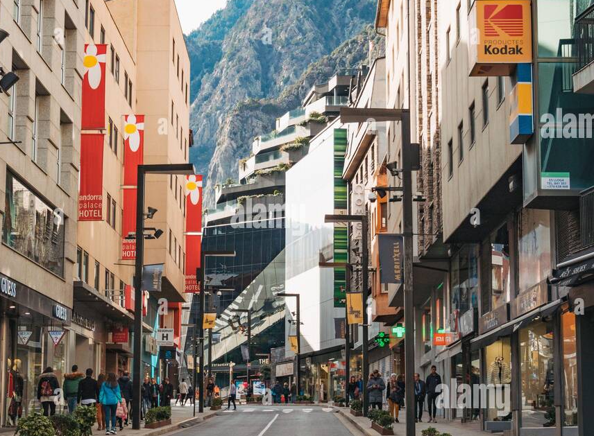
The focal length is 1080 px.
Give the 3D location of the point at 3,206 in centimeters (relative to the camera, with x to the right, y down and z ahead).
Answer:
(-799, -30, 2930)

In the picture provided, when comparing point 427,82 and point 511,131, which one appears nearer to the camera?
point 511,131

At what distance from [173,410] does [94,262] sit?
18.5 metres

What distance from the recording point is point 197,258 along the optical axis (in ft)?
233

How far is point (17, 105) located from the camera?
32304mm

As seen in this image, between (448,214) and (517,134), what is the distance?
13.6 meters

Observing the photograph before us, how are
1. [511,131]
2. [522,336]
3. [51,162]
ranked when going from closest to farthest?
[511,131], [522,336], [51,162]

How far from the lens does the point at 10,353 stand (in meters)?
32.1

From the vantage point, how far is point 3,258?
95.8ft

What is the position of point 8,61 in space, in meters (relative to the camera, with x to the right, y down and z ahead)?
(-8.00, -4.35, 29.95)

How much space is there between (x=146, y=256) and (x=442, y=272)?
23021 millimetres

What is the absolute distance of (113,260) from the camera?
169 ft

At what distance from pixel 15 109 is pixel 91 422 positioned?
1302 centimetres

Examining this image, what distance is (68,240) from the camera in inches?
1501

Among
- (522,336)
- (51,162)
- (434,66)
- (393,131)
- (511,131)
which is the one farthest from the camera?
(393,131)

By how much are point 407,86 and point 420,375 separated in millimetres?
15486

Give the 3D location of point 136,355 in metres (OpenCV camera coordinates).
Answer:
(-4.92, 4.23, 32.89)

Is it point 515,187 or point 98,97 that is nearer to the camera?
point 515,187

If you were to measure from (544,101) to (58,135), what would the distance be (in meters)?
19.2

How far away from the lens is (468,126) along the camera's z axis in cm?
3290

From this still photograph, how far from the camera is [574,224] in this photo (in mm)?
23882

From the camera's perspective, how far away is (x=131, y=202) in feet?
173
